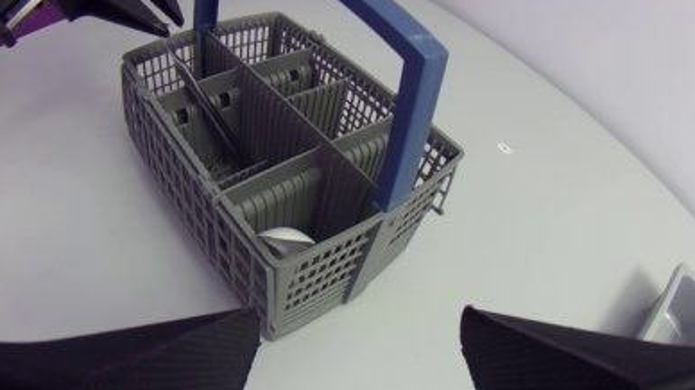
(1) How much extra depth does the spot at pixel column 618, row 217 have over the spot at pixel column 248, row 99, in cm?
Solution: 14.7 cm
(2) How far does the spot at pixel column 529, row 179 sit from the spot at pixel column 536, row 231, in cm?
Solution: 7.9 cm
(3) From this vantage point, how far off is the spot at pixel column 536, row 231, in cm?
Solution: 39.0 cm
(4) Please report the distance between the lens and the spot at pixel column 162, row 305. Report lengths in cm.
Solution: 27.0 cm
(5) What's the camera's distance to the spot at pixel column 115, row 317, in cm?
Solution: 25.4 cm
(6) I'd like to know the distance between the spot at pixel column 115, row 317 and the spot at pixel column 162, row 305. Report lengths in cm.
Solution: 3.8 cm
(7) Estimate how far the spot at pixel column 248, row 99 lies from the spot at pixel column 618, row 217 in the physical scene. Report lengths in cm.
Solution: 45.6 cm
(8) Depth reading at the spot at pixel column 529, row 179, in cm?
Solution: 44.3 cm
